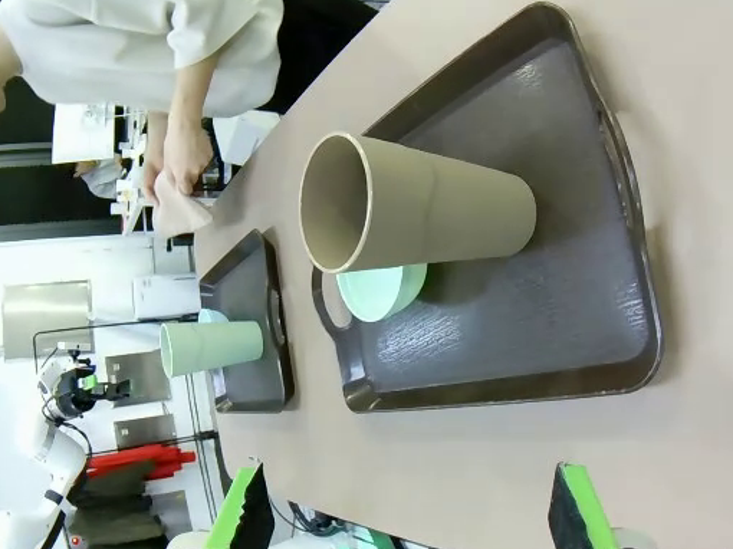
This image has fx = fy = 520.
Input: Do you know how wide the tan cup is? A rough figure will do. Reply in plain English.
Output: My estimate is 7 centimetres.
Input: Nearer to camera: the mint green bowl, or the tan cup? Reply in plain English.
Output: It's the tan cup.
